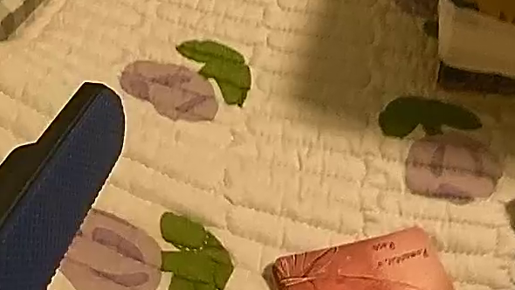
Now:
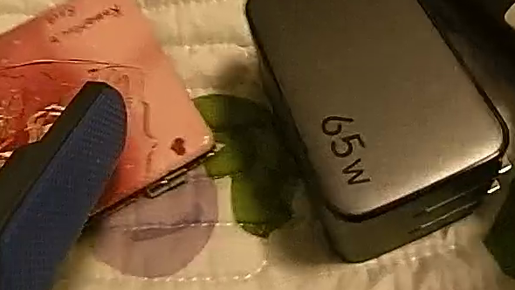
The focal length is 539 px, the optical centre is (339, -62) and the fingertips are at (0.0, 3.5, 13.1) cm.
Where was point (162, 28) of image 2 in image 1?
[446, 267]
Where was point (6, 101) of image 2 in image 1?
out of view
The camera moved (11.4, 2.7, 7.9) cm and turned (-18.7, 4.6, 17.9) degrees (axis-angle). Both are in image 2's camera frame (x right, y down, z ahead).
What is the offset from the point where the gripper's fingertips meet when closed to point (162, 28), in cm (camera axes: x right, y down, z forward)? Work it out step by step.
In image 1: (446, 267)
Lens distortion: too large to triangulate
Depth ≈ 15.9 cm
Right of the camera ≈ -5.5 cm
Down from the camera ≈ 2.8 cm
Offset = (right, down, depth) − fingertips = (-5.5, 2.8, 15.9) − (0.0, 3.5, 13.1) = (-5.5, -0.7, 2.8) cm
Would closing now pinch that exact spot? no
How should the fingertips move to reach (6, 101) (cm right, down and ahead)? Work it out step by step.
In image 1: out of view, so can't triangulate
Depth ≈ 12.7 cm
Right of the camera ≈ -9.5 cm
Down from the camera ≈ 4.7 cm
Offset = (right, down, depth) − fingertips = (-9.5, 4.7, 12.7) − (0.0, 3.5, 13.1) = (-9.5, 1.2, -0.4) cm
Would closing now pinch that exact spot? no
